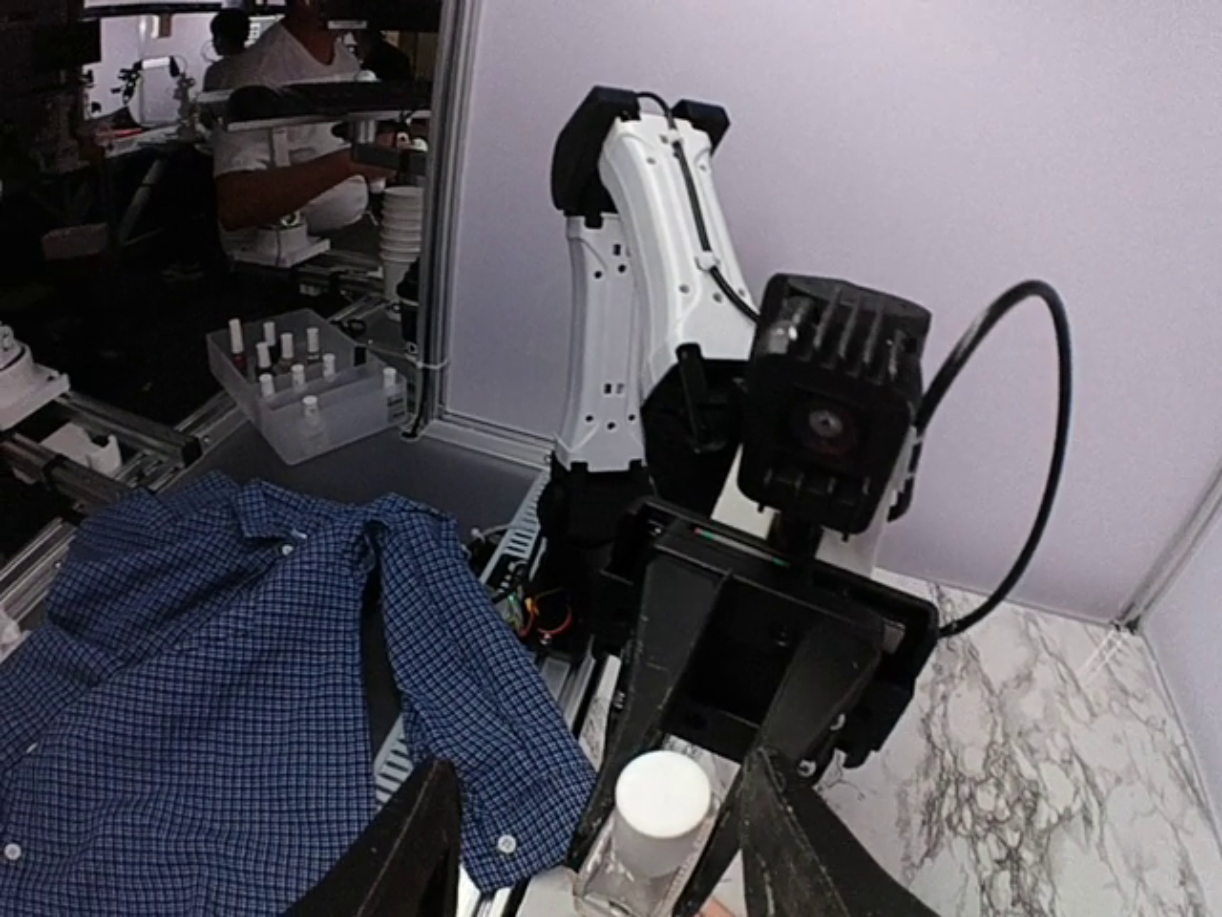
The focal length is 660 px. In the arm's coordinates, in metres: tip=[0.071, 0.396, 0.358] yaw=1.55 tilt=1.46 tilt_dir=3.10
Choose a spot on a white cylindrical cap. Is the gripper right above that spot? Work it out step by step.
White cylindrical cap: pixel (663, 791)
Where the gripper would land: (596, 801)
Gap right in the image ≈ 0.011 m
Gap up in the image ≈ 0.001 m
Image right, in the arm's axes = (cos(yaw), sin(yaw)) = (cos(1.55), sin(1.55)) = (0.021, 1.000)
Image up, in the arm's axes = (-sin(yaw), cos(yaw)) = (-1.000, 0.021)
Move = gap right × image right + gap up × image up = 0.011 × (0.021, 1.000) + 0.001 × (-1.000, 0.021) = (-0.001, 0.011) m
Target = tip + move = (0.071, 0.396) + (-0.001, 0.011) = (0.070, 0.407) m
Distance to move = √((-0.001)² + 0.011²) = 0.011 m
Lined up (within 0.02 m)? 0.011 < 0.02, so yes
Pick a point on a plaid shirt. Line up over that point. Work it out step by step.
Plaid shirt: pixel (188, 768)
Where the gripper would land: (596, 801)
Gap right in the image ≈ -0.237 m
Gap up in the image ≈ 0.142 m
Image right, in the arm's axes = (cos(yaw), sin(yaw)) = (cos(1.55), sin(1.55)) = (0.021, 1.000)
Image up, in the arm's axes = (-sin(yaw), cos(yaw)) = (-1.000, 0.021)
Move = gap right × image right + gap up × image up = -0.237 × (0.021, 1.000) + 0.142 × (-1.000, 0.021) = (-0.147, -0.234) m
Target = tip + move = (0.071, 0.396) + (-0.147, -0.234) = (-0.076, 0.162) m
Distance to move = √((-0.147)² + (-0.234)²) = 0.276 m
Lined up before moving (within 0.02 m)? 0.276 ≥ 0.02, so no
